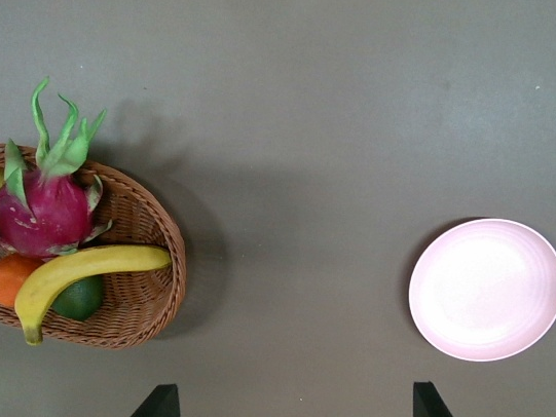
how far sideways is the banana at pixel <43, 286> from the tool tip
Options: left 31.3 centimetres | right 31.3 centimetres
left 31.3 centimetres

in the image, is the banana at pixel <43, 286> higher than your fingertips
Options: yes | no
yes

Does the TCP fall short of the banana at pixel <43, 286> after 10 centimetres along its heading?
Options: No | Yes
Yes

